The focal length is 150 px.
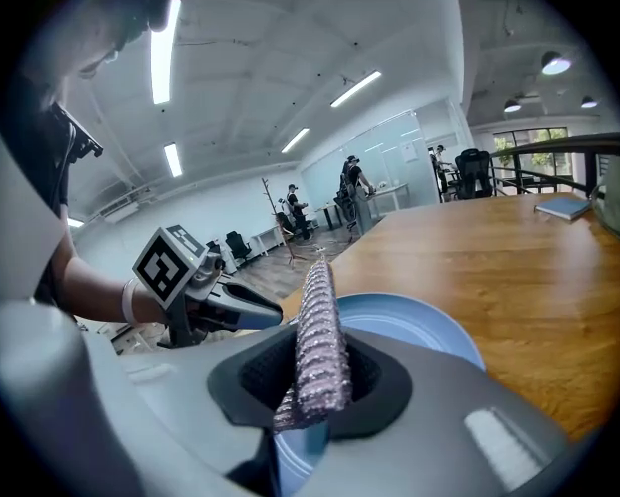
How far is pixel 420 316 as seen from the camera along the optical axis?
0.155m

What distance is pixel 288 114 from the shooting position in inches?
133.68

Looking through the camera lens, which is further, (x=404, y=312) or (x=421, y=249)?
(x=421, y=249)

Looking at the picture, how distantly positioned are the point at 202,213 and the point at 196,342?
501.4 cm

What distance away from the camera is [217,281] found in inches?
7.60

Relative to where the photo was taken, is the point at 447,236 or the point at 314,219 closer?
the point at 447,236

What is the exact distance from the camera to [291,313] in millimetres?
302

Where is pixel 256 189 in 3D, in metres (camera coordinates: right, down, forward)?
(-1.828, -2.003, 4.796)

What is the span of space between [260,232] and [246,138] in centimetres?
299.1

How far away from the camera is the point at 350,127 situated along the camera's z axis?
138.41 inches

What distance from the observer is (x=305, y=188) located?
5736 millimetres

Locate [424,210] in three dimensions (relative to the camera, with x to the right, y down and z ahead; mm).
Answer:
(531, -179, 589)

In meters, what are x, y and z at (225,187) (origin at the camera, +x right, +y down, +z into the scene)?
(-2.694, -1.944, 4.271)

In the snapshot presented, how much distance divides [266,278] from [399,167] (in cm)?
401.8

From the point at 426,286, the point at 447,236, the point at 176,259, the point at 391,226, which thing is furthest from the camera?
the point at 391,226

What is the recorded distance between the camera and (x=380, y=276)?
30.0 centimetres

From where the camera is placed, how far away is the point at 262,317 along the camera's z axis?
0.578 feet

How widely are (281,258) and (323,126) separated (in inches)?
167.32

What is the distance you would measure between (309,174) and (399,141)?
128.67 inches

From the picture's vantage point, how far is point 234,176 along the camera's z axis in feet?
13.872

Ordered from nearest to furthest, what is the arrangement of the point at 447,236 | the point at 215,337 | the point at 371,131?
the point at 447,236, the point at 215,337, the point at 371,131

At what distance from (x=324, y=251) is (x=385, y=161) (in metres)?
2.823

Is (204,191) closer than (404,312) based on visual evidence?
No
